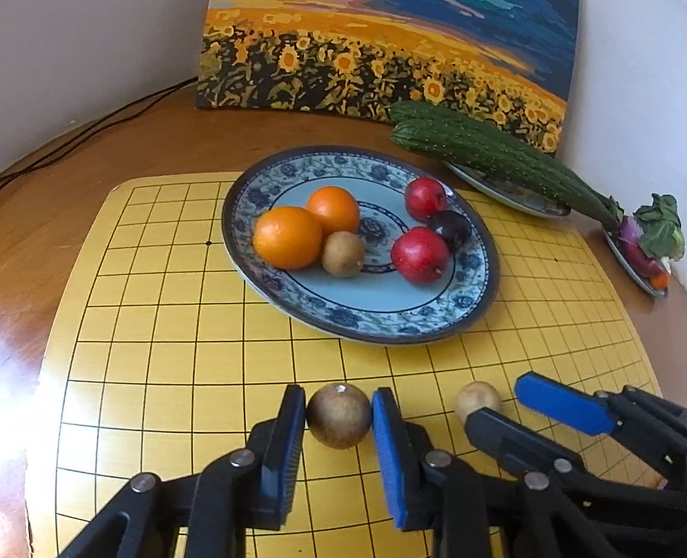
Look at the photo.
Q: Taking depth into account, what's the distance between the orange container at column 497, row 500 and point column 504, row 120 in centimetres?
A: I can't see the orange container here.
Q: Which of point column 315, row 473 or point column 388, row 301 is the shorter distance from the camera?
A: Looks like point column 315, row 473.
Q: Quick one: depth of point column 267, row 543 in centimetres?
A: Point column 267, row 543 sits about 9.3 centimetres away.
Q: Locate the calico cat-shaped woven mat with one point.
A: This image doesn't seem to have a calico cat-shaped woven mat in it.
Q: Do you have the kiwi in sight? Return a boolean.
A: true
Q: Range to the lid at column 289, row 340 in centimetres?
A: I can't see the lid here.
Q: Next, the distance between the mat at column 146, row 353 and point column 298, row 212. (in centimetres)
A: I get 10.2 centimetres.
